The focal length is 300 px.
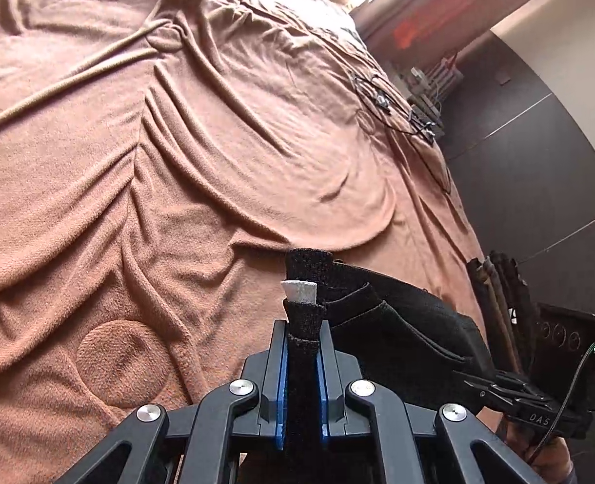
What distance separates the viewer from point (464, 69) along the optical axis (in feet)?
4.801

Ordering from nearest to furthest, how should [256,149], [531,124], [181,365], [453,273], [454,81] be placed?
[181,365] → [256,149] → [453,273] → [531,124] → [454,81]

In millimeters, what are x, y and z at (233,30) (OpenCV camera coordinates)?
(-94, -315, 358)

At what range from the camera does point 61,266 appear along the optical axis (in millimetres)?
136

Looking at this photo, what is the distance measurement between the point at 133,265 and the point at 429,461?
0.577ft

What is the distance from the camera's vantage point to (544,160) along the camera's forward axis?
1126 millimetres

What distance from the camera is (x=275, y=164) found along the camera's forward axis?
0.315 metres

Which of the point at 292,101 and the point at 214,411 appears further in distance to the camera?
the point at 292,101

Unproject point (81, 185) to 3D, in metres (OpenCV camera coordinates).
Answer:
(-0.147, -0.039, 0.164)

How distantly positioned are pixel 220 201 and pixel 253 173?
0.065m

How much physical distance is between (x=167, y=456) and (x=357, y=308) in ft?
0.384

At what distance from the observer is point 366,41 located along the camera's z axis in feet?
4.242

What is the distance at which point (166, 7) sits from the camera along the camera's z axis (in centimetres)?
29.8

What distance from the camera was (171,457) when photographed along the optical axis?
60mm

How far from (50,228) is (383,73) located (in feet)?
3.401

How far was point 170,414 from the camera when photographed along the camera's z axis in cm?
7.0

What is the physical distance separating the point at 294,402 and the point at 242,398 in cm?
3.5

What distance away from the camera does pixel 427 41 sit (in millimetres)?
1353

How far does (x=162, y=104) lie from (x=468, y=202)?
1620mm

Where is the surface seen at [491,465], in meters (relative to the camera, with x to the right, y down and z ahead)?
(0.046, 0.053, 0.045)

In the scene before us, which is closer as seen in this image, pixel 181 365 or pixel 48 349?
pixel 48 349

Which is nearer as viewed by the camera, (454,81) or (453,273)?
(453,273)

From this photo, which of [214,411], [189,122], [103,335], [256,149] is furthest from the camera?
[256,149]
